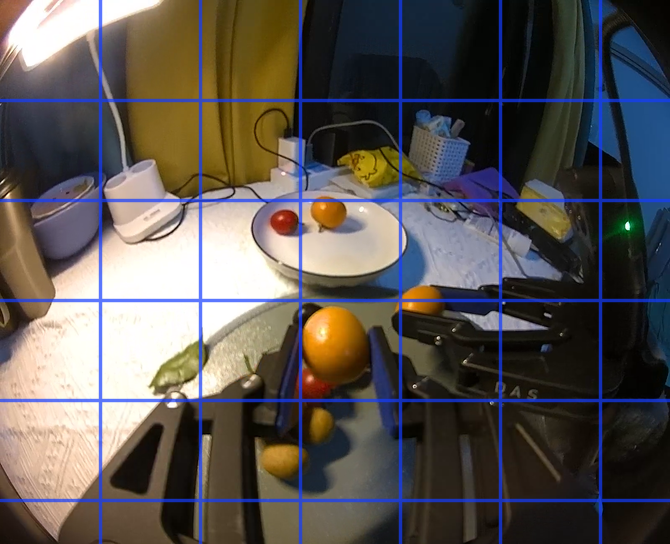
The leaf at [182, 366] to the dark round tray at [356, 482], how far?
14.8 cm.
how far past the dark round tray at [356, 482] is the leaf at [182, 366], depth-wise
4.0 cm.
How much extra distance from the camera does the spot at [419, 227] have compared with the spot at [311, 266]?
9.7 cm.
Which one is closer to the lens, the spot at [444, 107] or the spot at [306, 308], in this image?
The spot at [306, 308].
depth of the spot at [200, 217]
32.3 cm.
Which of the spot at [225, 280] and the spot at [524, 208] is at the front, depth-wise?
The spot at [225, 280].
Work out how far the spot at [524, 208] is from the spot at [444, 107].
55.0 cm.
